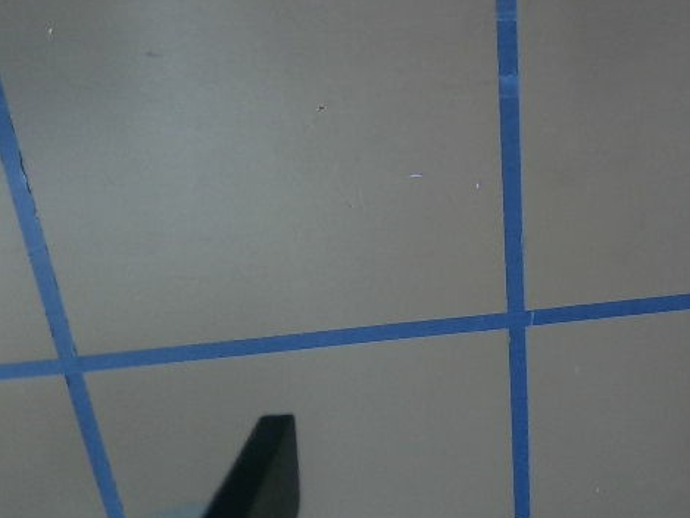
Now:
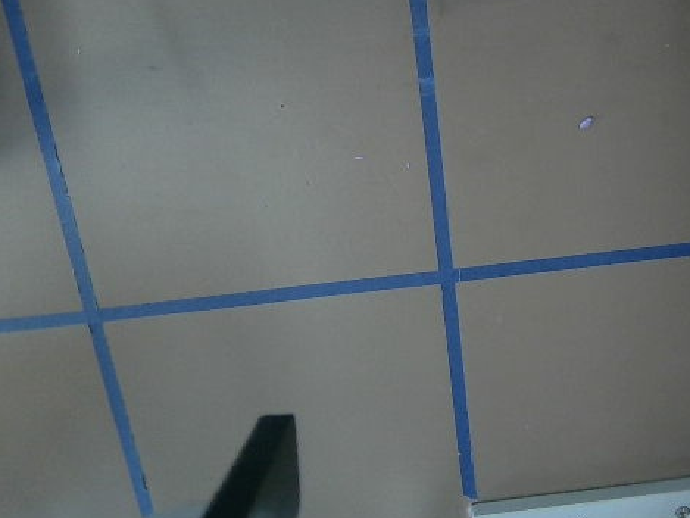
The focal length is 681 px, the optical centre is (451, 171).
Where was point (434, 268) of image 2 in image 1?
[501, 310]
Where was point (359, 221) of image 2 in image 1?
[413, 253]
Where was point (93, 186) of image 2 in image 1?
[70, 205]
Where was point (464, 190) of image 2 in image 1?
[546, 216]
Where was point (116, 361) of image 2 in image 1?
[101, 418]
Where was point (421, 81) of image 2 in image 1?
[502, 79]
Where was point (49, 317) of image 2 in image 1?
[13, 366]
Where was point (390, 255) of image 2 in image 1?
[449, 294]
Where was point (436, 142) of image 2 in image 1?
[515, 156]
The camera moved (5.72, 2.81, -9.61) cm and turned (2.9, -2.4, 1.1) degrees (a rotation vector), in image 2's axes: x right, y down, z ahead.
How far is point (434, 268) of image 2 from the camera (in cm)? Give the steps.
In image 1: (501, 310)
Lens distortion: small
With the camera's turn undone = (501, 310) rotated by (-2.9, 2.4, -1.1) degrees = (534, 346)
Parallax in x = 534 - 434 = 100 px
Pixels from centre = 534 - 451 = 83 px
Depth = (focal length * move right - pixels from centre * move ahead) / parallax = (681 * 5.72 - 83 * (-9.61)) / 100 = (3895.32 - (-797.63)) / 100 = 4692.95 / 100 = 46.9 cm
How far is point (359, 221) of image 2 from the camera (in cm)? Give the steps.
In image 1: (413, 253)
Lens distortion: small
With the camera's turn undone = (413, 253) rotated by (-2.9, 2.4, -1.1) degrees = (443, 289)
Parallax in x = 443 - 359 = 84 px
Pixels from centre = 443 - 451 = -8 px
Depth = (focal length * move right - pixels from centre * move ahead) / parallax = (681 * 5.72 - (-8) * (-9.61)) / 84 = (3895.32 - 76.88) / 84 = 3818.44 / 84 = 45.5 cm
